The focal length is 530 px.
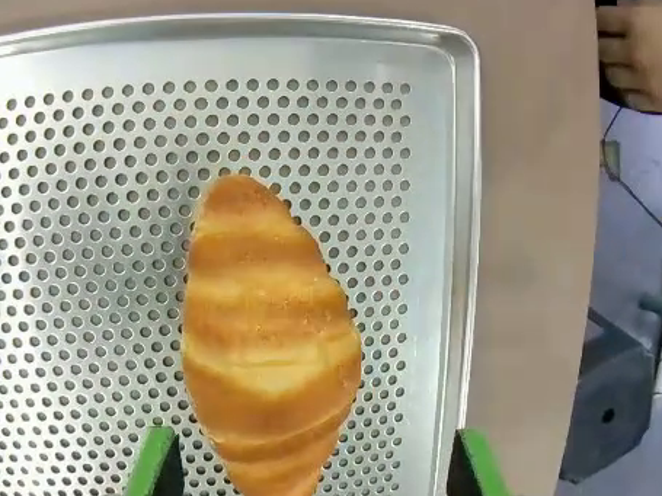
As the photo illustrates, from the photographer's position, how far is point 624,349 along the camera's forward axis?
910mm

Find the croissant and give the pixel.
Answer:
(272, 339)

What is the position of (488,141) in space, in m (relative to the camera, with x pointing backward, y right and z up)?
(-0.234, 0.072, 0.050)

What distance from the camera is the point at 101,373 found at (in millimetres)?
203

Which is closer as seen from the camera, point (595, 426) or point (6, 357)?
point (6, 357)

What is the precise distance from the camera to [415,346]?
24.1 cm

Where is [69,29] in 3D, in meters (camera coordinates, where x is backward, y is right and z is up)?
(-0.170, -0.097, 0.084)

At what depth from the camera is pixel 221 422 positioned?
0.585ft

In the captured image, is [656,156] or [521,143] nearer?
[521,143]

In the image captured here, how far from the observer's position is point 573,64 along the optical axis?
0.789ft

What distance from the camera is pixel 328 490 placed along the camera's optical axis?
24.3 centimetres

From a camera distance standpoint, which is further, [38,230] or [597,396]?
[597,396]

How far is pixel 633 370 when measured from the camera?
0.92 meters

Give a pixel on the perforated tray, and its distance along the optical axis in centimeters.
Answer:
[25, 156], 18.4 centimeters

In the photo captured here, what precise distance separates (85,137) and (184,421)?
12.7 centimetres

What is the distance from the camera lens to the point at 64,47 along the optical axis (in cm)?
17.8

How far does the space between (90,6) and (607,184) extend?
1455mm

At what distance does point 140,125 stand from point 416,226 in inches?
4.87

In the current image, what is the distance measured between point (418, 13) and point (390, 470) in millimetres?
219
